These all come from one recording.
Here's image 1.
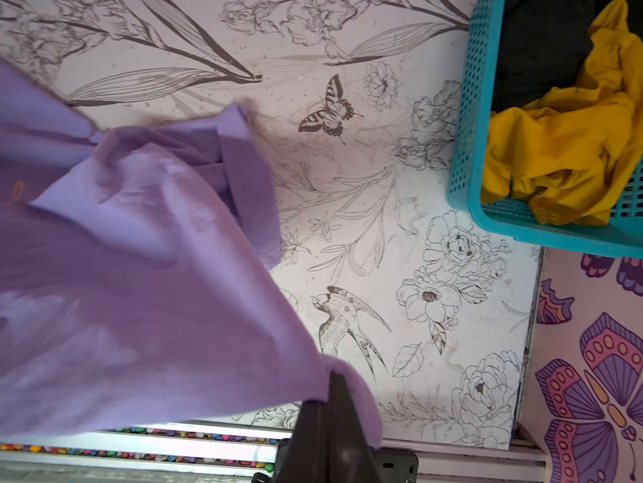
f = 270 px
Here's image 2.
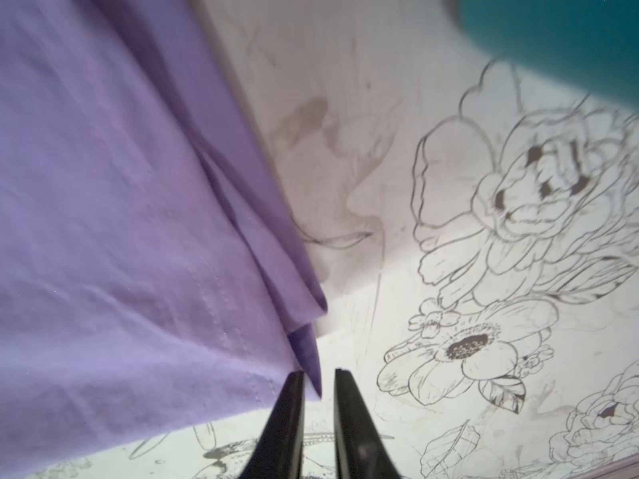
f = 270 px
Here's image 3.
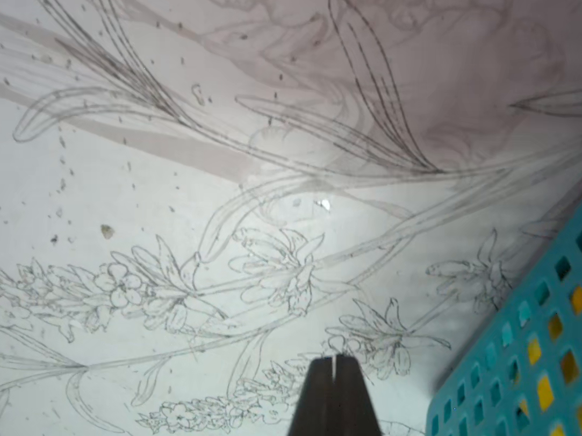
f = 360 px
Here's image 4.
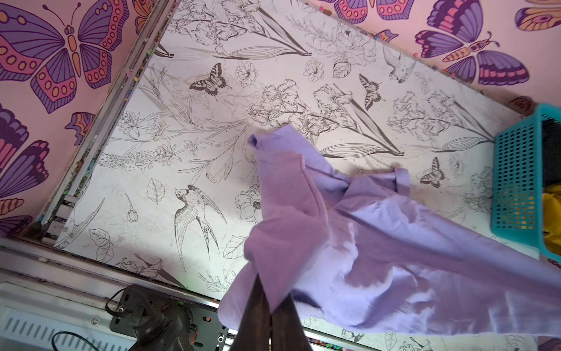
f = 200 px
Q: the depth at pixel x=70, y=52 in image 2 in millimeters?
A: about 65 millimetres
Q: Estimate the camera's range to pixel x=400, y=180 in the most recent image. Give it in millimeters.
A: about 468 millimetres
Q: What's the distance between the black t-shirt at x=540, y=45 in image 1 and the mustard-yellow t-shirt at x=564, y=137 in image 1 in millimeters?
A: about 107 millimetres
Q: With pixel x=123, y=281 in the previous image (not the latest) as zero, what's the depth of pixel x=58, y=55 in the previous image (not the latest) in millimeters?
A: about -48 millimetres
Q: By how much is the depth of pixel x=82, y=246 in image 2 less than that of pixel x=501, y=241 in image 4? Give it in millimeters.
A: 440 millimetres
